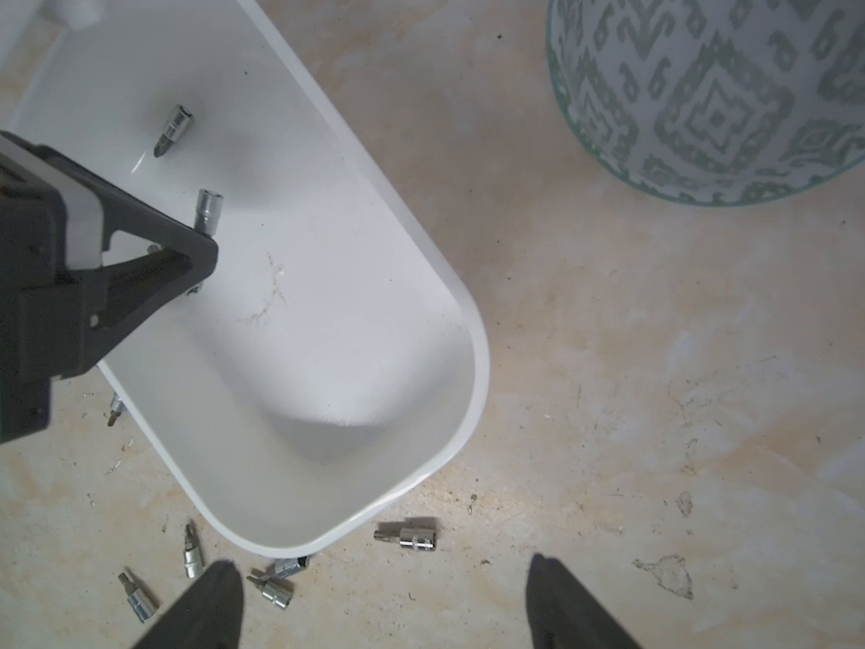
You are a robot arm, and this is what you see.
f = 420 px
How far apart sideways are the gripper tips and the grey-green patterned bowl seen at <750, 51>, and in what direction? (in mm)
right 144
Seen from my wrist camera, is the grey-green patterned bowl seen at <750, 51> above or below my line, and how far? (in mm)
up 104
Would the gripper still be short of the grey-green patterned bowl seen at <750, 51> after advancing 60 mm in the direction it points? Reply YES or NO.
YES.
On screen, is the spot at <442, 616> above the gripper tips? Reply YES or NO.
NO.
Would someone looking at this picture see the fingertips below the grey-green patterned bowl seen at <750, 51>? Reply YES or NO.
YES.
